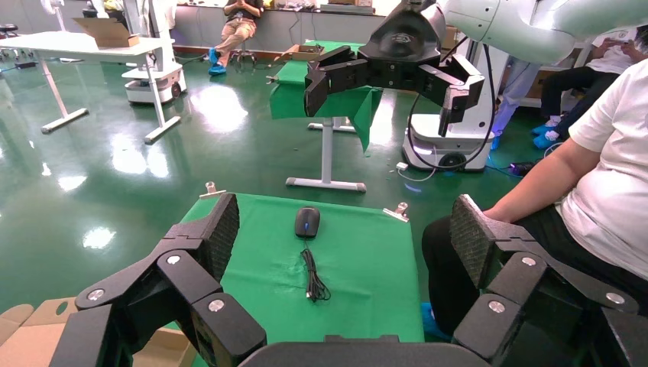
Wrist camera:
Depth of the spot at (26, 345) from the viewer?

approx. 52.9 centimeters

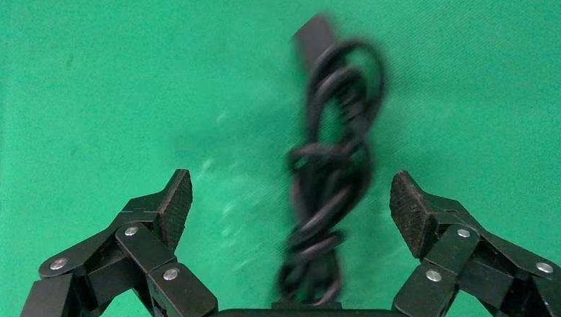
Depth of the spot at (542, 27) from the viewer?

approx. 17.8 centimeters

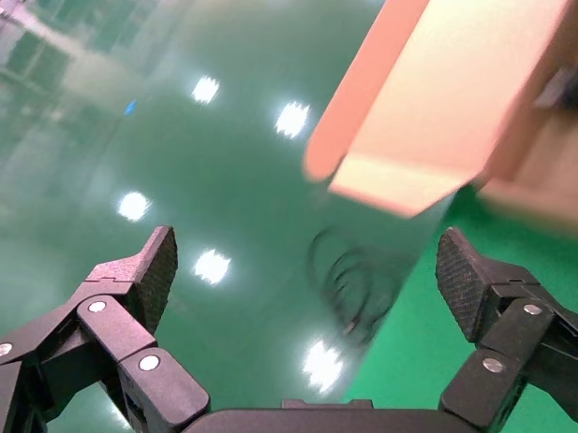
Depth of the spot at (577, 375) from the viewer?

approx. 9.7 centimeters

